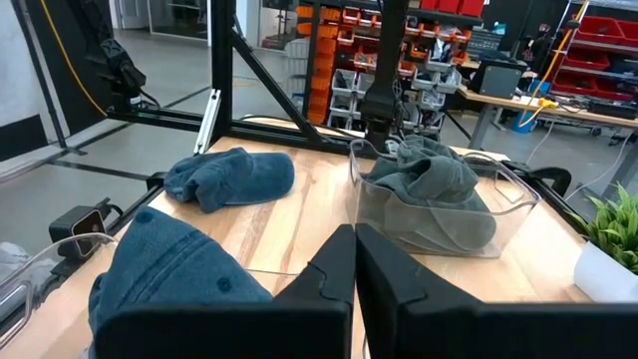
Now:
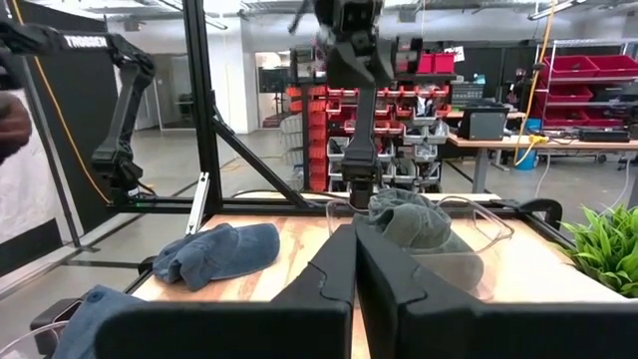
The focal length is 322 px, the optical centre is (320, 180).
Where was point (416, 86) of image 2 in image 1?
[437, 26]
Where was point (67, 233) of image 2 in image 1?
[52, 132]
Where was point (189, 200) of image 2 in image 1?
[197, 117]
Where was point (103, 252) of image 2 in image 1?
[90, 157]
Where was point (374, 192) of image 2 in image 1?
[390, 136]
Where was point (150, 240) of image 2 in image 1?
[140, 151]
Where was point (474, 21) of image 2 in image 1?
out of view
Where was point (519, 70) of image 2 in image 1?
[543, 25]
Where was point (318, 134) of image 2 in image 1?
[323, 63]
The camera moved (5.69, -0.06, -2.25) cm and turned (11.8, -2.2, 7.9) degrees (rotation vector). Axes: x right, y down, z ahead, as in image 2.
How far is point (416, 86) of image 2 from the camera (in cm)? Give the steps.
In image 1: (437, 26)
Lens distortion: small
Corrected for the turn = (437, 26) rotated by (-11.8, 2.2, -7.9) degrees = (425, 86)
Shift in x = 425 - 416 = 9 px, too small to triangulate
Estimated depth: about 215.9 cm
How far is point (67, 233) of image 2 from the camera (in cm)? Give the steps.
In image 1: (52, 132)
Lens distortion: small
Corrected for the turn = (52, 132) rotated by (-11.8, 2.2, -7.9) degrees = (72, 234)
Shift in x = 72 - 67 = 5 px, too small to triangulate
Estimated depth: about 217.2 cm
